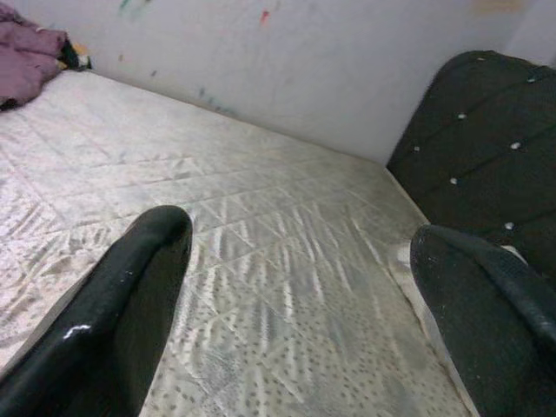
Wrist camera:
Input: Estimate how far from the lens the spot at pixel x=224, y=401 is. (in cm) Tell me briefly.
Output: 47.7 cm from the camera.
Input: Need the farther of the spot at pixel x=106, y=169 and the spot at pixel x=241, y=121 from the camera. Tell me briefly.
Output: The farther one is the spot at pixel x=241, y=121.
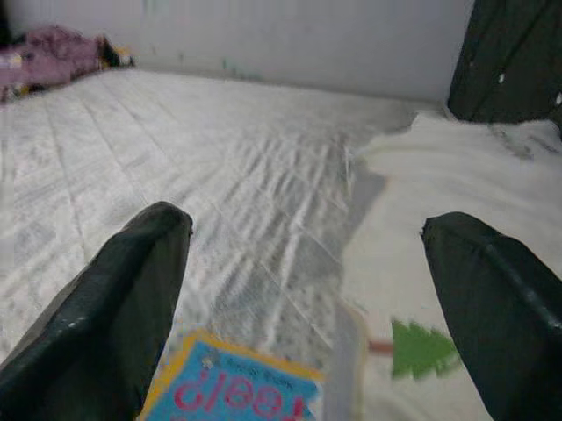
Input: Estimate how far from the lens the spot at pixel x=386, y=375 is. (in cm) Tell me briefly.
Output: 22.3 cm from the camera.
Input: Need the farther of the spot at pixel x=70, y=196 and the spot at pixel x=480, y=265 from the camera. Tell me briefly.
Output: The farther one is the spot at pixel x=70, y=196.
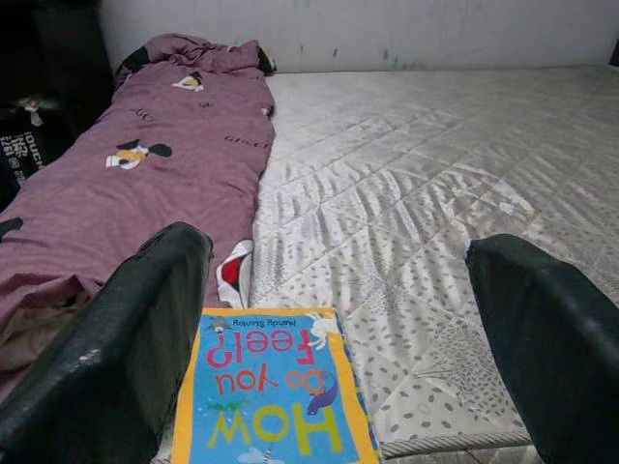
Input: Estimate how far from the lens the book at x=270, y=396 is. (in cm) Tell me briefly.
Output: 36.7 cm from the camera.
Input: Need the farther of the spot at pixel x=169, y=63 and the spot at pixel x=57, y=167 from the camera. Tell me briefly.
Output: The farther one is the spot at pixel x=169, y=63.
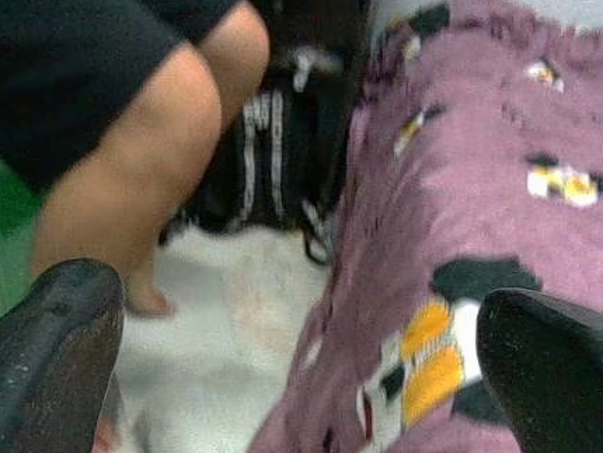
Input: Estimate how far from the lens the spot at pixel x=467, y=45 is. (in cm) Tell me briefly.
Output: 127.8 cm from the camera.
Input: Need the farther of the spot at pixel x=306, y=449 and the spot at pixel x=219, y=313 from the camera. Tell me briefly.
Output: The farther one is the spot at pixel x=219, y=313.
